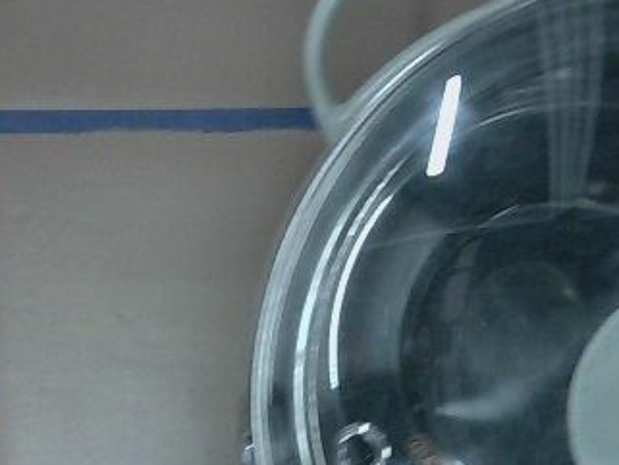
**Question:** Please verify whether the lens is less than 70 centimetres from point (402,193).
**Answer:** Yes

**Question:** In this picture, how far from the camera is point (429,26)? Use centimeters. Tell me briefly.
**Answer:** Its depth is about 39.0 centimetres.

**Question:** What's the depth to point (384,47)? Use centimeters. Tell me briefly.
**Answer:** Depth: 39.0 centimetres.

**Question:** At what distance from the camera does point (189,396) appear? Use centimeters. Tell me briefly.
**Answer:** Point (189,396) sits about 39.6 centimetres away.

